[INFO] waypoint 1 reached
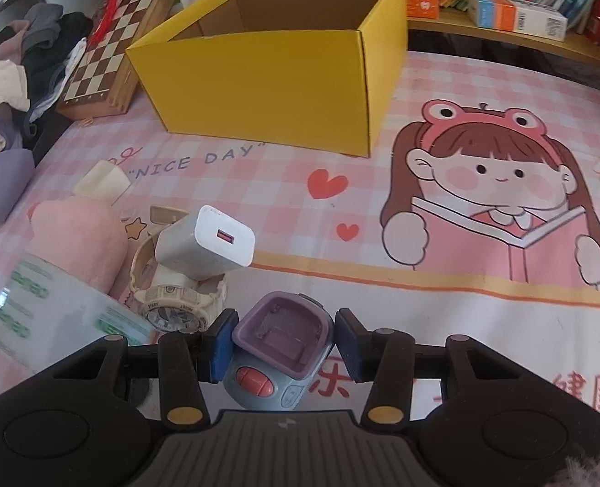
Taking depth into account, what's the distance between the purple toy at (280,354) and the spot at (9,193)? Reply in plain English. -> The 3D distance between the purple toy at (280,354) and the spot at (9,193) comes to 47.0 centimetres.
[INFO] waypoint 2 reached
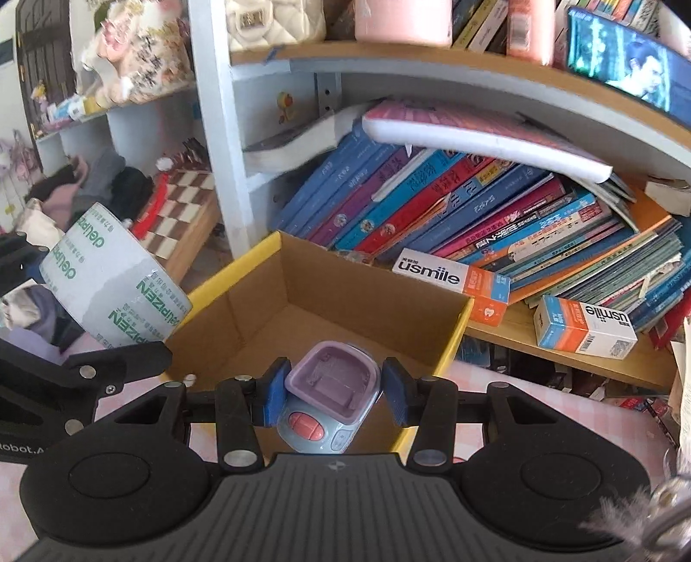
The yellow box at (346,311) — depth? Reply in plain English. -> The yellow box at (346,311) lies at roughly 38.7 centimetres from the camera.
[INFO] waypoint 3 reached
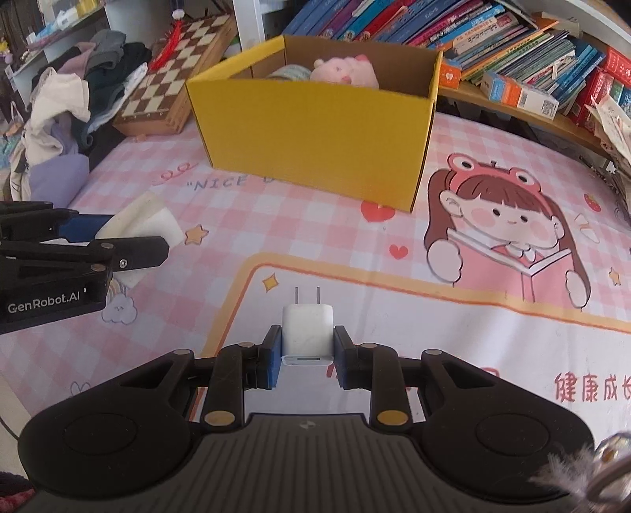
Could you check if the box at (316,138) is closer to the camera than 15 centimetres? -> no
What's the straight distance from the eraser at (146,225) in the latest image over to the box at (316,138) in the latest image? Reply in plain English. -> The eraser at (146,225) in the latest image and the box at (316,138) in the latest image sit about 16.1 centimetres from each other.
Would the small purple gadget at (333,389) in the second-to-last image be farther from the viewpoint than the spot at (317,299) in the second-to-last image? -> no
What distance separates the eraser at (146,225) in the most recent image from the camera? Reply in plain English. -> The eraser at (146,225) in the most recent image has a depth from the camera of 15.7 centimetres.
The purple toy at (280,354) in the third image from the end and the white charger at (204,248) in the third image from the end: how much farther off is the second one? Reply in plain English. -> From the camera, the white charger at (204,248) in the third image from the end is more distant than the purple toy at (280,354) in the third image from the end by 6.3 centimetres.
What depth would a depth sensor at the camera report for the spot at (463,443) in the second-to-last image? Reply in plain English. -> The depth of the spot at (463,443) in the second-to-last image is 28.7 centimetres.
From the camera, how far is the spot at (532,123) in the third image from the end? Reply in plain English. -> The spot at (532,123) in the third image from the end lies at roughly 28.6 centimetres from the camera.
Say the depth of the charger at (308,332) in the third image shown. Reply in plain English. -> Along the camera's viewing axis, the charger at (308,332) in the third image shown is 13.2 centimetres out.
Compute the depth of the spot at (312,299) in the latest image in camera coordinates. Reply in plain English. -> Seen from the camera, the spot at (312,299) in the latest image lies at a depth of 22.7 centimetres.
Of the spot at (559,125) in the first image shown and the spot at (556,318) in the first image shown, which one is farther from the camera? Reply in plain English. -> Of the spot at (556,318) in the first image shown and the spot at (559,125) in the first image shown, the more distant from the viewpoint is the spot at (559,125) in the first image shown.
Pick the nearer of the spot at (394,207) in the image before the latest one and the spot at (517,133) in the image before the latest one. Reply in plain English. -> Of the spot at (394,207) in the image before the latest one and the spot at (517,133) in the image before the latest one, the lower depth value goes to the spot at (517,133) in the image before the latest one.
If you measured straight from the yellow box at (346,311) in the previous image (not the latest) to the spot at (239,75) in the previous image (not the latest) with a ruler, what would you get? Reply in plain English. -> The distance from the yellow box at (346,311) in the previous image (not the latest) to the spot at (239,75) in the previous image (not the latest) is 31.2 centimetres.
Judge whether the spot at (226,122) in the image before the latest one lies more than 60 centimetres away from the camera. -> no
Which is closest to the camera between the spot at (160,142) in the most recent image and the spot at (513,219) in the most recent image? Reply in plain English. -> Of the spot at (160,142) in the most recent image and the spot at (513,219) in the most recent image, the camera is closer to the spot at (513,219) in the most recent image.
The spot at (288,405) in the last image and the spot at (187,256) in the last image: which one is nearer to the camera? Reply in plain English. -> Measured from the camera, the closer of the spot at (288,405) in the last image and the spot at (187,256) in the last image is the spot at (288,405) in the last image.
